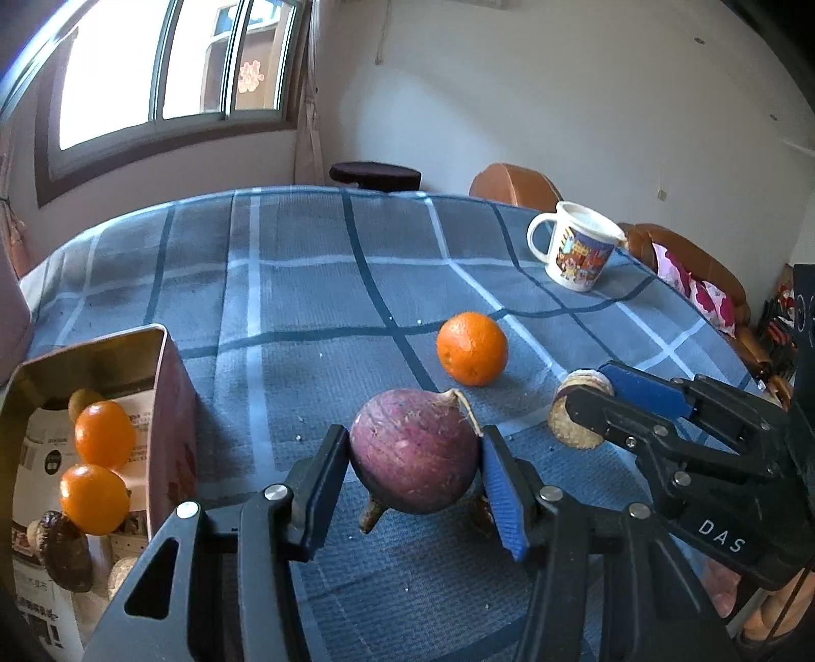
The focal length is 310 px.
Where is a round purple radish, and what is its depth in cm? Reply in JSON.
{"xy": [414, 446], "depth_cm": 9.6}
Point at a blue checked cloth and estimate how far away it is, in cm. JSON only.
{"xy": [298, 304], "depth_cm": 23.2}
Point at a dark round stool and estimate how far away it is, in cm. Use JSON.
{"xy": [386, 177], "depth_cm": 177.0}
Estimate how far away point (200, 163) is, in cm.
103.9
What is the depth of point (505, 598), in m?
0.103
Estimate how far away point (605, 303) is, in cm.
35.0
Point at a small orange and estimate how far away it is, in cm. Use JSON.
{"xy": [471, 346], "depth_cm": 18.2}
